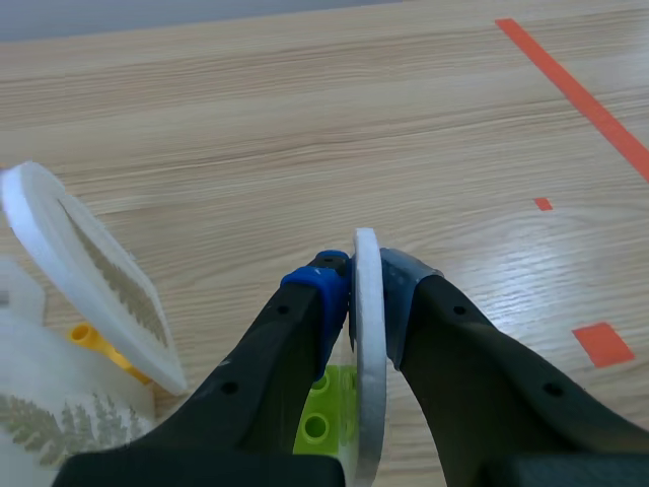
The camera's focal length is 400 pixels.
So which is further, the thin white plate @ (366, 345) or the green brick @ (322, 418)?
The green brick.
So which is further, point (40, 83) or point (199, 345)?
Point (40, 83).
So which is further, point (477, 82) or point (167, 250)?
Point (477, 82).
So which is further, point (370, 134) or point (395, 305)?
Point (370, 134).
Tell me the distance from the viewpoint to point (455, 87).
30.1 centimeters.
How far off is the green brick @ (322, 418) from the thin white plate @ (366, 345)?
7.3 centimeters.
